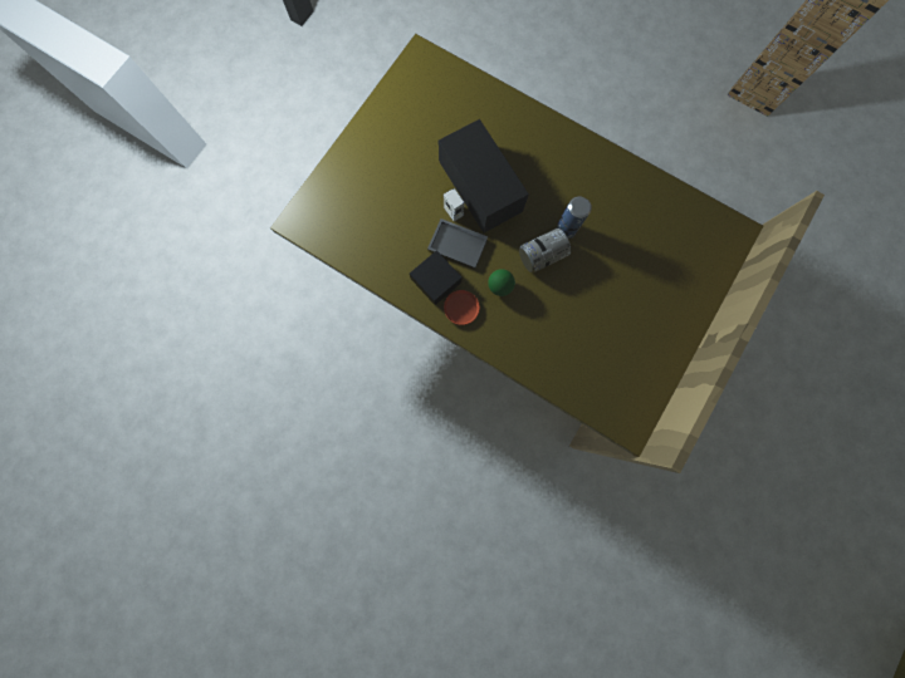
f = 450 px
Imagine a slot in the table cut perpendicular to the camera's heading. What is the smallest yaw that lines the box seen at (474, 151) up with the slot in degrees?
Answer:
Approx. 60°
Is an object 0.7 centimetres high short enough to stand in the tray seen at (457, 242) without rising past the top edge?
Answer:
Yes
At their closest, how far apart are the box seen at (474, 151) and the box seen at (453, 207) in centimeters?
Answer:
Approx. 2.0 centimetres
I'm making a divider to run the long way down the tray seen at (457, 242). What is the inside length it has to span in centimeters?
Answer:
Approx. 11.9 centimetres
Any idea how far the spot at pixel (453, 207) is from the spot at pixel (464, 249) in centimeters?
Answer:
Approx. 10.9 centimetres
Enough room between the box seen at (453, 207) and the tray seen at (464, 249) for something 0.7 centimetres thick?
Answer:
Yes
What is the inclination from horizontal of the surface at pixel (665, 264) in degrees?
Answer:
Approx. 0°
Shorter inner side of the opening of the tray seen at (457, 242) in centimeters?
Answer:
Approx. 7.7 centimetres
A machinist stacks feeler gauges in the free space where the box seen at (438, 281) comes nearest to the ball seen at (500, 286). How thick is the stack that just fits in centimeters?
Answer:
Approx. 6.6 centimetres
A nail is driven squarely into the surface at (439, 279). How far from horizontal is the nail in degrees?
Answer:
Approx. 90°
